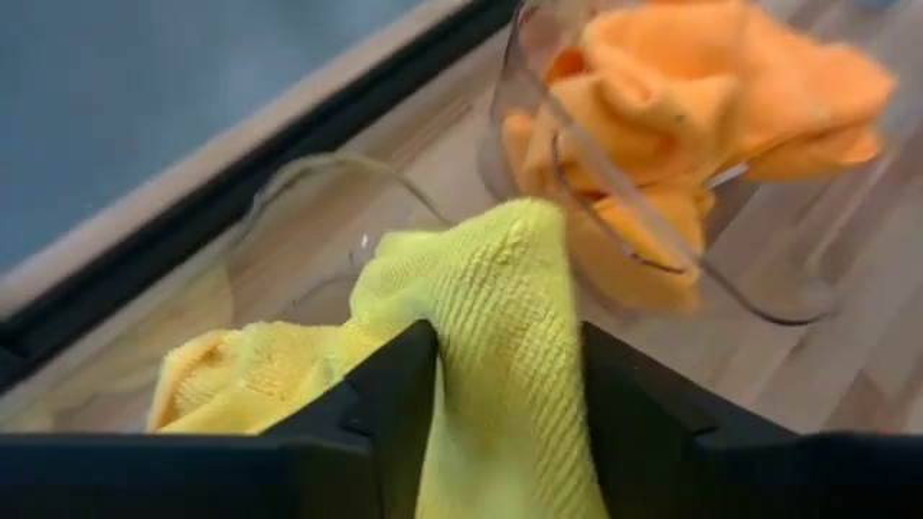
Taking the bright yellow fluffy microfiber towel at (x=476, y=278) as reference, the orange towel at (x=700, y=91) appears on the right side in the photo.
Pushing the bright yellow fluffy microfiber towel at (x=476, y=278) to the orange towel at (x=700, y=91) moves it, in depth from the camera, farther
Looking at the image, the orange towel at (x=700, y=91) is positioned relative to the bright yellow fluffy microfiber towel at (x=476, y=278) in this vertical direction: up.
